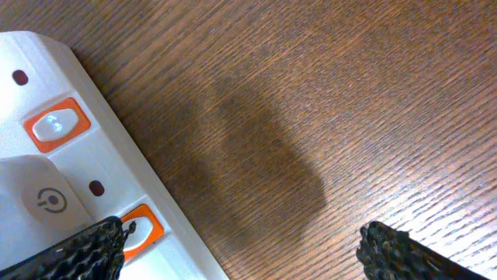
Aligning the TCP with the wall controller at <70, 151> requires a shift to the left.
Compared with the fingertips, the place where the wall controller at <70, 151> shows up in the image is higher.
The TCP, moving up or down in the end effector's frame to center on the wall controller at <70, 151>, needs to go 24 millimetres up.
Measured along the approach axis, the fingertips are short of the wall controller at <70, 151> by 18 millimetres.
